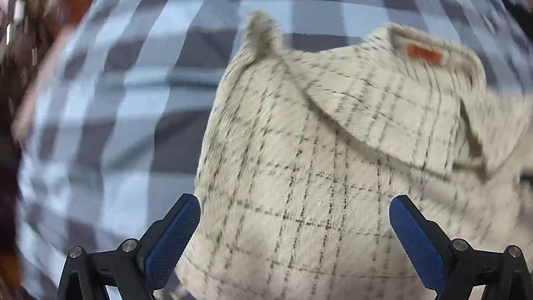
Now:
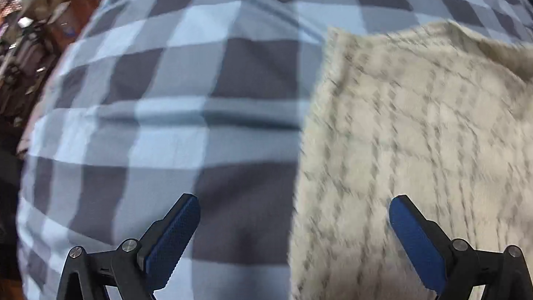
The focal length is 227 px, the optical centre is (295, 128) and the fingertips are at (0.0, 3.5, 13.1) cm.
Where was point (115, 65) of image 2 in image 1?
[110, 49]
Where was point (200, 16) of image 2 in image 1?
[173, 12]
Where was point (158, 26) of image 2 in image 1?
[142, 21]
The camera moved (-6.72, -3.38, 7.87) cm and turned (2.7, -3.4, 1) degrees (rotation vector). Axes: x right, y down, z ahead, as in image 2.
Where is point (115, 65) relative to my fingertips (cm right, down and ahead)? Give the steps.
In image 1: (110, 49)
Lens distortion: too large to triangulate
Depth by eye ≈ 21.1 cm
Right of the camera ≈ -22.7 cm
Down from the camera ≈ -7.9 cm
Offset = (right, down, depth) - fingertips = (-22.7, -7.9, 21.1) - (0.0, 3.5, 13.1) = (-22.7, -11.4, 8.0) cm
Would the fingertips close on that exact spot? no
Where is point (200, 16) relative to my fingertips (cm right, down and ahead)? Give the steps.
In image 1: (173, 12)
Lens distortion: too large to triangulate
Depth by eye ≈ 23.6 cm
Right of the camera ≈ -11.6 cm
Down from the camera ≈ -13.6 cm
Offset = (right, down, depth) - fingertips = (-11.6, -13.6, 23.6) - (0.0, 3.5, 13.1) = (-11.6, -17.1, 10.5) cm
Would the fingertips close on that exact spot? no
